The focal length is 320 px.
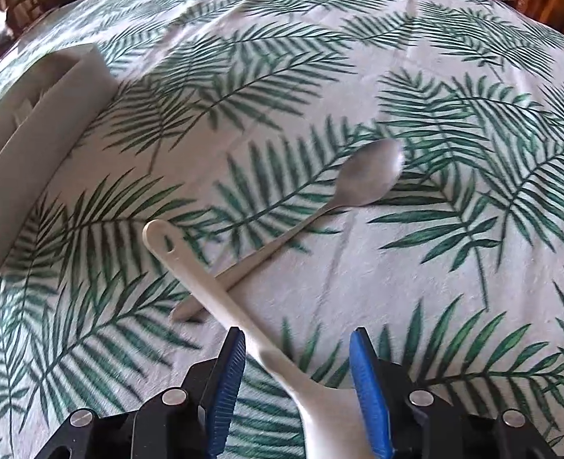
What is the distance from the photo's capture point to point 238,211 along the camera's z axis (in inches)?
6.50

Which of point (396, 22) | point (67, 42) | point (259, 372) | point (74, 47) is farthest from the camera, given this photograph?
point (67, 42)

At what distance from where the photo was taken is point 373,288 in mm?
138

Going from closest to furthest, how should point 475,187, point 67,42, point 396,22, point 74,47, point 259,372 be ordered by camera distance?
1. point 259,372
2. point 475,187
3. point 74,47
4. point 396,22
5. point 67,42

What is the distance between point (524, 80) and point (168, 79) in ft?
1.056

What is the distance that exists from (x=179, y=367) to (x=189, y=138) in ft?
0.457

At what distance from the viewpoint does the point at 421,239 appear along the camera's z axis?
5.78 inches

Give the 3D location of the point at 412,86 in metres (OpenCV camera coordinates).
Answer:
(0.094, -0.107, 0.204)

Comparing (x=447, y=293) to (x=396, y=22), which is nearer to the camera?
(x=447, y=293)

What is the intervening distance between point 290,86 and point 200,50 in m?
0.111

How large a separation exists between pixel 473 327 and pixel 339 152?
0.388 ft

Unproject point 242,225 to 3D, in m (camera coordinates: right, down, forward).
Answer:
(-0.020, -0.002, 0.161)

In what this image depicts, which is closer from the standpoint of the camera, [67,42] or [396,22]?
[396,22]

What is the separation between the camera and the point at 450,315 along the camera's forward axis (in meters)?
0.127

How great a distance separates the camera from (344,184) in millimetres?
164

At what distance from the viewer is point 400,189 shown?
0.161 metres

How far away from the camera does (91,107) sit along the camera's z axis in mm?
222

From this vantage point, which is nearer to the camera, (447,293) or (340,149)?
(447,293)

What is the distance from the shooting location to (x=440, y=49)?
0.760ft

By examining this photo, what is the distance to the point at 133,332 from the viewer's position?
140 millimetres

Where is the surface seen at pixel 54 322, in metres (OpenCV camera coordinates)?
(-0.135, 0.050, 0.146)

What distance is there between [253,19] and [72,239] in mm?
269

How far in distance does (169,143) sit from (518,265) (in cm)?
22.3
